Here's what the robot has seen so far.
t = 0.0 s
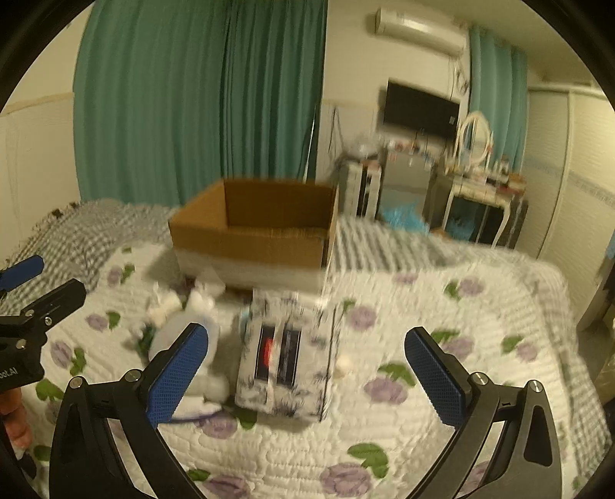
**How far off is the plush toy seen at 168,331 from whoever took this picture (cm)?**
approx. 21.3cm

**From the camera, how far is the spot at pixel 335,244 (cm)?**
approx. 44.0cm

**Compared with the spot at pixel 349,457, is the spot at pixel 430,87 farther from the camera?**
yes

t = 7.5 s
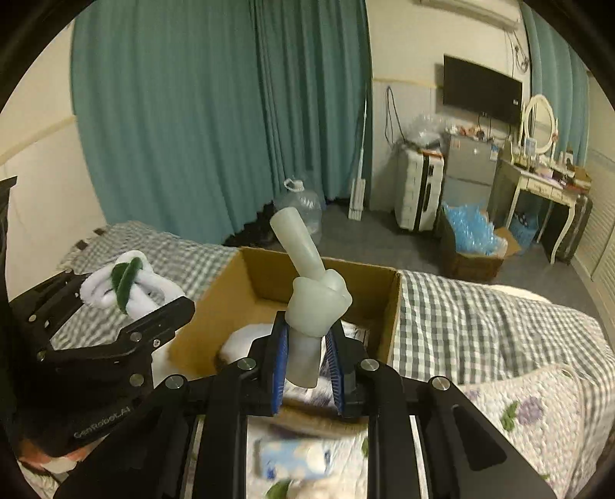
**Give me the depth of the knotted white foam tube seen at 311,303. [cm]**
approx. 10.0cm

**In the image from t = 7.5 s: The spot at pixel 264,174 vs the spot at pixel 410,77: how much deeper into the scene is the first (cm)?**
approx. 67.5cm

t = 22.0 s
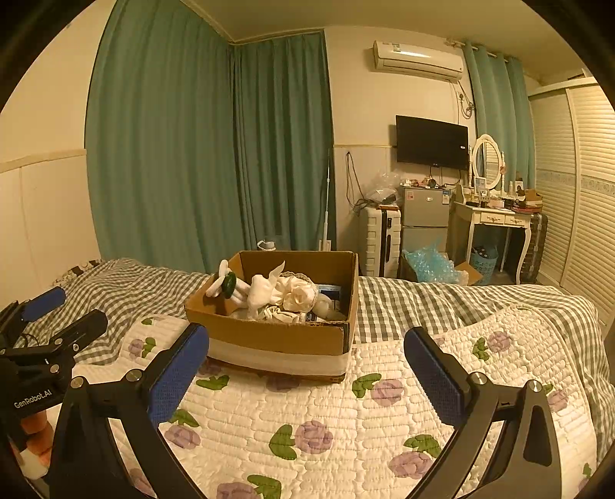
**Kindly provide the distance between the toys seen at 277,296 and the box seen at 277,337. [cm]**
approx. 9.3cm

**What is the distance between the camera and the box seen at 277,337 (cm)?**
approx. 24.9cm

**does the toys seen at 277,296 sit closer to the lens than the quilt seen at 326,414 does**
no

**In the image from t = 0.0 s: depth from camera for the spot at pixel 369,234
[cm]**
approx. 47.3cm

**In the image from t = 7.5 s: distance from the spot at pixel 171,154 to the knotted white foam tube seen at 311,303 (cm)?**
approx. 121.1cm

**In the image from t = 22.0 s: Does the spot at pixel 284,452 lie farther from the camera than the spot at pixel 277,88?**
no

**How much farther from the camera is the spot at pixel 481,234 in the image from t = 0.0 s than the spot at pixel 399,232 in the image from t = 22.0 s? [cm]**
31.9cm

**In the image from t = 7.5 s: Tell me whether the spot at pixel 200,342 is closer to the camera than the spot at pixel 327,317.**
no

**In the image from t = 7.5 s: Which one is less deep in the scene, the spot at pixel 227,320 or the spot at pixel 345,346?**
the spot at pixel 345,346

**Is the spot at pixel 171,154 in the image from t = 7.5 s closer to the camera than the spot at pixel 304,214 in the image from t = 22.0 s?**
yes

